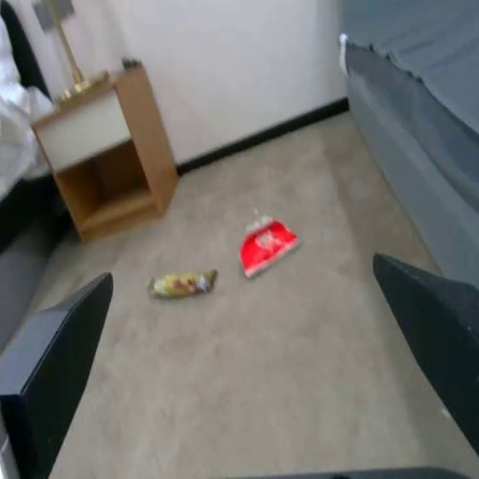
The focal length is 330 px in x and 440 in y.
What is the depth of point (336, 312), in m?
0.675
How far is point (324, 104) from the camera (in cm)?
142.5
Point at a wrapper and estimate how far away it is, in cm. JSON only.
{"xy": [183, 283], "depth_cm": 92.4}
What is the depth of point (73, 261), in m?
1.374
